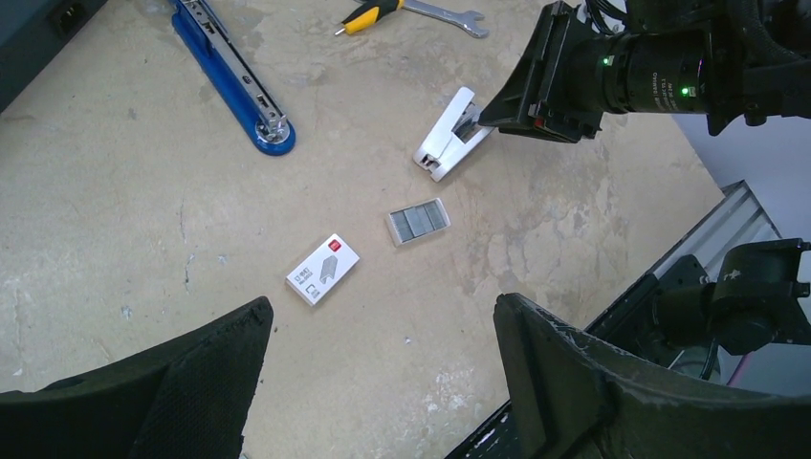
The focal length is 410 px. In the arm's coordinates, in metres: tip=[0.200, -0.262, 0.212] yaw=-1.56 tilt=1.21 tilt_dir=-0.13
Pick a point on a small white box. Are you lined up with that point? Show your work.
Small white box: pixel (317, 274)
Spot straight below the gripper: (310, 347)
Error right in the picture ≈ -0.002 m
Error up in the picture ≈ 0.055 m
Picture right, in the arm's axes = (cos(yaw), sin(yaw)) = (cos(-1.56), sin(-1.56)) = (0.011, -1.000)
Picture up, in the arm's axes = (-sin(yaw), cos(yaw)) = (1.000, 0.011)
Move = error right · picture right + error up · picture up = -0.002 · (0.011, -1.000) + 0.055 · (1.000, 0.011) = (0.055, 0.003) m
New position = tip + move = (0.200, -0.262) + (0.055, 0.003) = (0.255, -0.259) m
Length of the move = √(0.055² + 0.003²) = 0.055 m
Lined up (within 0.02 m)? 0.055 ≥ 0.02, so no
